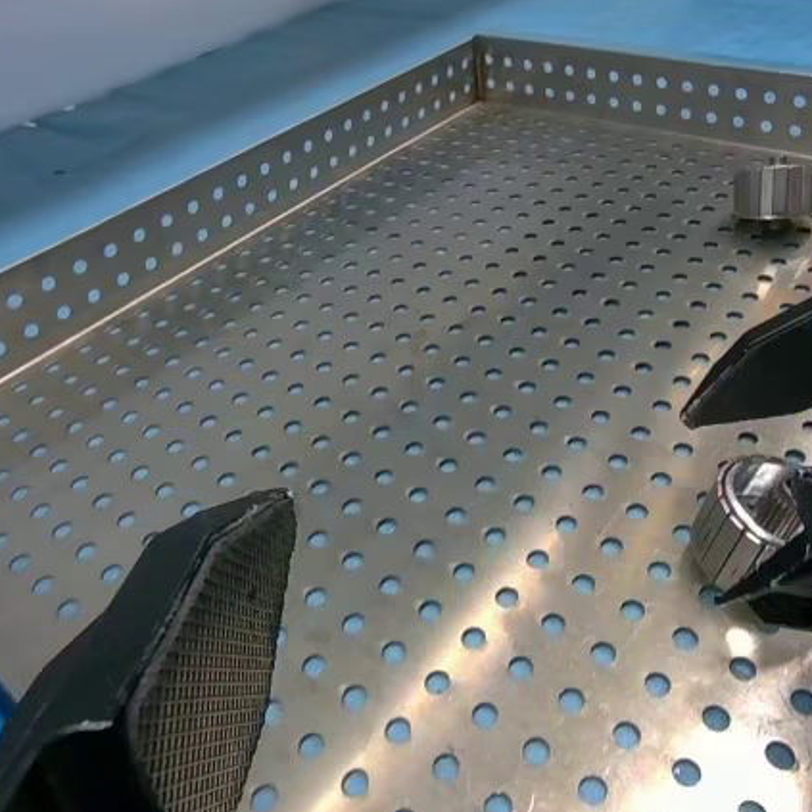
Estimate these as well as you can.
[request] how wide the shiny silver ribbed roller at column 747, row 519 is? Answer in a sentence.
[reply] The real width of the shiny silver ribbed roller at column 747, row 519 is roughly 23 millimetres.
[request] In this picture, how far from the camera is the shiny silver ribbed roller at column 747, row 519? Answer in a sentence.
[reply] The camera sees the shiny silver ribbed roller at column 747, row 519 at a depth of 193 millimetres.
